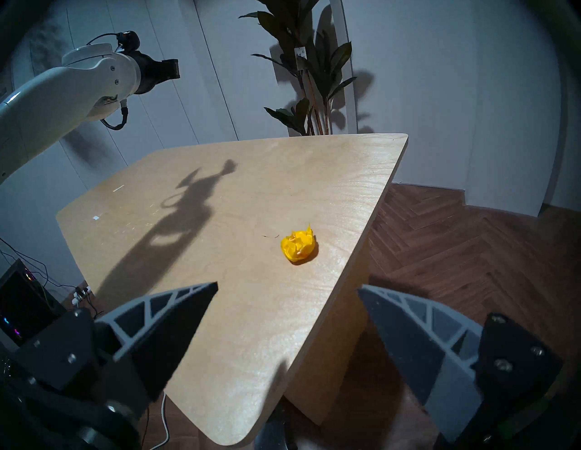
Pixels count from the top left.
The depth of the yellow scrap is 23.5 cm.
The yellow scrap is approximately 3.9 cm in width.
